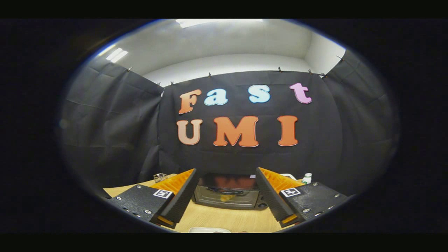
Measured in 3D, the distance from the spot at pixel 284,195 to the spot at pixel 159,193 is 4.0 in.
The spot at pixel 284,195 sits 2.5 in from the camera.
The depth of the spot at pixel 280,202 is 2.4 in.
